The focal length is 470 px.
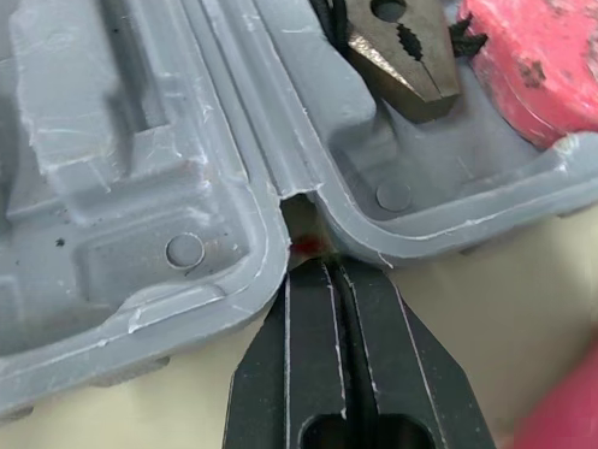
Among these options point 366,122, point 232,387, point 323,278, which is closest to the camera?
point 232,387

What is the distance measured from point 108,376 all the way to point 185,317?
15 millimetres

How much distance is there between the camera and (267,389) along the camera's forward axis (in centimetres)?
6.1

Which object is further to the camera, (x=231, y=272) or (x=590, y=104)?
(x=590, y=104)

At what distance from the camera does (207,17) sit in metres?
0.109

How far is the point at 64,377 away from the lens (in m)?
0.072

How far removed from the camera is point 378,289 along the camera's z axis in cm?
8.0

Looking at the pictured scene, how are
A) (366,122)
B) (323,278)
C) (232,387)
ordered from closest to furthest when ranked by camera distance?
(232,387), (323,278), (366,122)

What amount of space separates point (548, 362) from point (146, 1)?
12.0 cm

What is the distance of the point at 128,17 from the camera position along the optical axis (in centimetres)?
11.4

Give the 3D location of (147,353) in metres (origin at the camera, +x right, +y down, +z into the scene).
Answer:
(-0.024, 0.020, 0.073)

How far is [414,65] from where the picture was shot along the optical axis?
0.110m

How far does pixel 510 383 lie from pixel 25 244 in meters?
0.104

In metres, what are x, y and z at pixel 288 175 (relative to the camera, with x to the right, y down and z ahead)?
(-0.002, -0.010, 0.093)

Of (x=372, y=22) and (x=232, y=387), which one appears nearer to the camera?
(x=232, y=387)

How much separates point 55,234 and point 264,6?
71 mm

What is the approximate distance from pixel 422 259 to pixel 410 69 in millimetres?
48

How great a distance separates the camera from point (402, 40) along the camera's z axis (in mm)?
115

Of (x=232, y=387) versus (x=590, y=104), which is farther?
(x=590, y=104)

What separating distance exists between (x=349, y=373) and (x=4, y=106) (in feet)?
0.314

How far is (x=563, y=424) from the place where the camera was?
0.293 ft

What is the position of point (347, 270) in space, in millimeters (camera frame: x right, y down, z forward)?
(9, 8, 87)

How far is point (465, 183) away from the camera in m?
0.108
